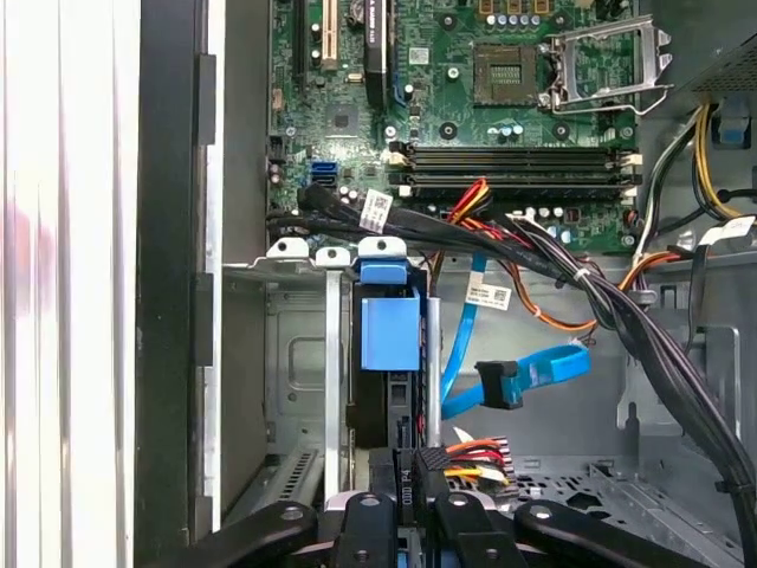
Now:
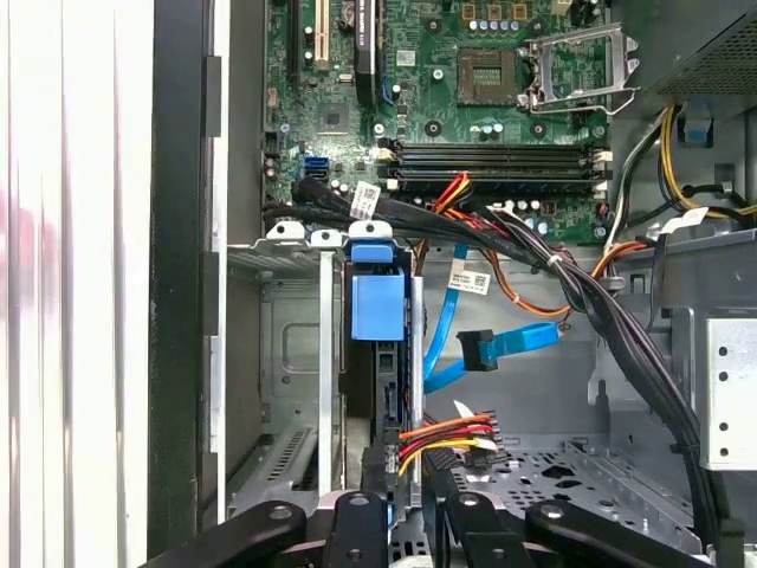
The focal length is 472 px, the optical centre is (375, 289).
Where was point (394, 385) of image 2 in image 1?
[408, 418]
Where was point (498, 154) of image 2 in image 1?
[518, 157]
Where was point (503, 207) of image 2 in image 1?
[523, 215]
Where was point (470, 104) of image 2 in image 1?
[487, 105]
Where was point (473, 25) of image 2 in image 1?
[491, 20]
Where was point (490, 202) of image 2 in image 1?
[509, 210]
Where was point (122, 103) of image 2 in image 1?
[121, 106]
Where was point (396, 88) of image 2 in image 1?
[409, 88]
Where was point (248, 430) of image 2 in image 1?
[252, 452]
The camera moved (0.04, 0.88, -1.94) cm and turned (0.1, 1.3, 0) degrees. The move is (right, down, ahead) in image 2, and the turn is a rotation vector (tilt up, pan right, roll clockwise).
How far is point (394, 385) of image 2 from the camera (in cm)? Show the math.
In image 1: (408, 418)
Lens distortion: small
Without the rotation = (408, 418) rotated by (-0.1, -1.3, 0) degrees = (397, 419)
Disparity in y = 419 − 385 = 34 px
Pixels from centre = 419 − 289 = 130 px
Depth = (focal length × move down − pixels from centre × move ahead) / disparity = (472 × 0.88 − 130 × (-1.94)) / 34 = (415.36 − (-252.2)) / 34 = 667.56 / 34 = 19.6 cm
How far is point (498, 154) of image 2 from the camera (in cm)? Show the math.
In image 1: (518, 157)
Lens distortion: small
Without the rotation = (518, 157) rotated by (-0.1, -1.3, 0) degrees = (506, 159)
Disparity in x = 506 − 498 = 8 px, too small to triangulate
Depth by eye ≈ 32.5 cm
